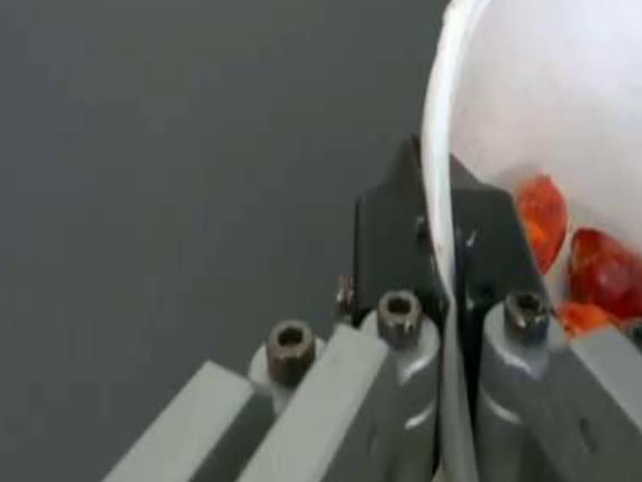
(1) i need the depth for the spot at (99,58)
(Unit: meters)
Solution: 0.292 m
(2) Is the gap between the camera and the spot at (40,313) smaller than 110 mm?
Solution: No
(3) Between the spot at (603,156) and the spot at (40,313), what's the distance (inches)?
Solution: 9.0 in
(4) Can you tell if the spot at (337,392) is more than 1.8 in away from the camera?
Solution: Yes
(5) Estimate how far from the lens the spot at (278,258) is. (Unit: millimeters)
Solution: 251 mm
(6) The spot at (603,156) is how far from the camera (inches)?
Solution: 8.1 in
